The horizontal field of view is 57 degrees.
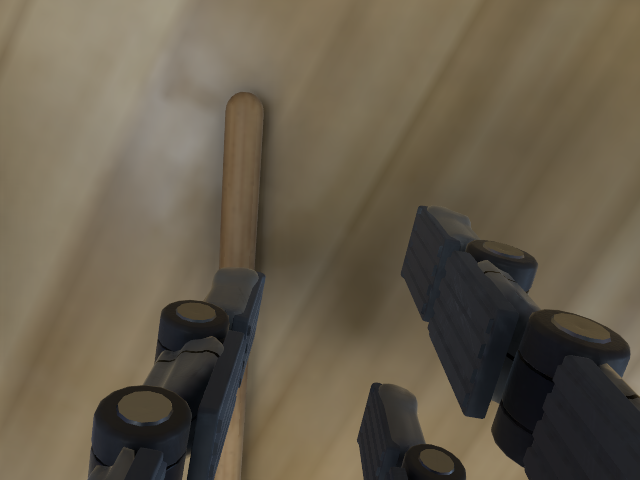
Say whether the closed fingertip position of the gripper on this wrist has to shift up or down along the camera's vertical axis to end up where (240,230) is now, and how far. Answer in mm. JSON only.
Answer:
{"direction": "up", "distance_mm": 31}

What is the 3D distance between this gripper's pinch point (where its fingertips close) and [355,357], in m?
0.083

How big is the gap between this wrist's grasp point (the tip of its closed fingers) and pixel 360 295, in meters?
0.076

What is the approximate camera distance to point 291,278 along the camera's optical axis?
0.215 meters

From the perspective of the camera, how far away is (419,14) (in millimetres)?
195

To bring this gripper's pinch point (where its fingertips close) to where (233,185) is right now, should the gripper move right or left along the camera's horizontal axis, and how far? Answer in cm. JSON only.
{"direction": "left", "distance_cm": 2.9}

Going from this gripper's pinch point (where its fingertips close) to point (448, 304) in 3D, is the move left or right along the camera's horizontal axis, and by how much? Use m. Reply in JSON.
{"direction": "right", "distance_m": 0.024}

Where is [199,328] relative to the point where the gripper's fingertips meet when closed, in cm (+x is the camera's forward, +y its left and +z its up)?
(-2.3, 2.6, 1.0)

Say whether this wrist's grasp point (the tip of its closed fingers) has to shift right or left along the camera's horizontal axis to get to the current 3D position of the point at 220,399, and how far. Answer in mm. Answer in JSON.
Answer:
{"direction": "left", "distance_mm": 18}

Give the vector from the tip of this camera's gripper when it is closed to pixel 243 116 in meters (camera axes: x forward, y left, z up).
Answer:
(0.044, 0.025, 0.068)

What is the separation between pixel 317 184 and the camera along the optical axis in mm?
207

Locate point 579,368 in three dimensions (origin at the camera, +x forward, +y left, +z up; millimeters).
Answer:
(78, -34, -17)

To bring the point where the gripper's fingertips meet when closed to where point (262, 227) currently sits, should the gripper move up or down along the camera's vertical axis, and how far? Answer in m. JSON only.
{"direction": "up", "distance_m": 0.032}

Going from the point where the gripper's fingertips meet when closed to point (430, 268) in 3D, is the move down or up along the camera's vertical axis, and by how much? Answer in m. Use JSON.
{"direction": "up", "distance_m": 0.022}

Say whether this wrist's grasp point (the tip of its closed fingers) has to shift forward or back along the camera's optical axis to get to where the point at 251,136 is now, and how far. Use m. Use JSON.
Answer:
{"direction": "forward", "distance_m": 0.046}

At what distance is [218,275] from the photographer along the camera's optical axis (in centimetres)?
15.1

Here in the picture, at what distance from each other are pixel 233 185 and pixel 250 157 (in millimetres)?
11

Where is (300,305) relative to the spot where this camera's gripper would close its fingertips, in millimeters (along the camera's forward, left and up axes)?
(74, 8, 4)

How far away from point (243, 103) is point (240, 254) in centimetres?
5.0
